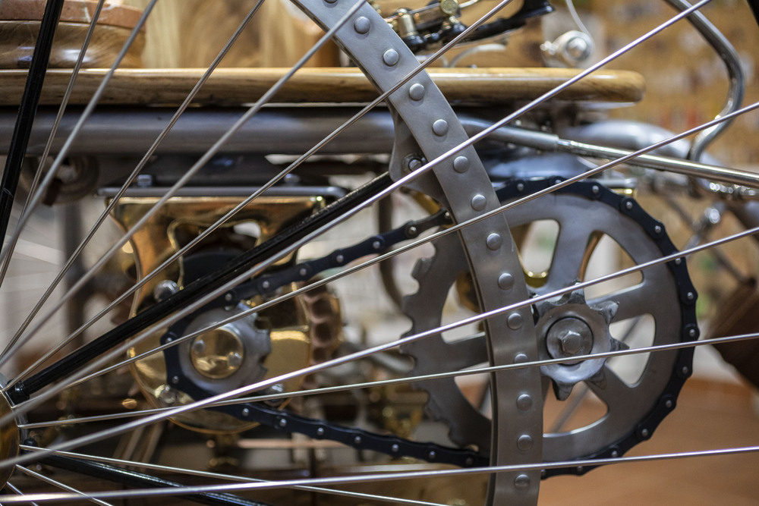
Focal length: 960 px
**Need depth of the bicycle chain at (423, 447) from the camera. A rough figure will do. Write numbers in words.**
fifty-seven centimetres

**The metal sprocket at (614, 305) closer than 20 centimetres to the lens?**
nope

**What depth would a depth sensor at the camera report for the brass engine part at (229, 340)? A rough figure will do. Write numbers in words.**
fifty-seven centimetres

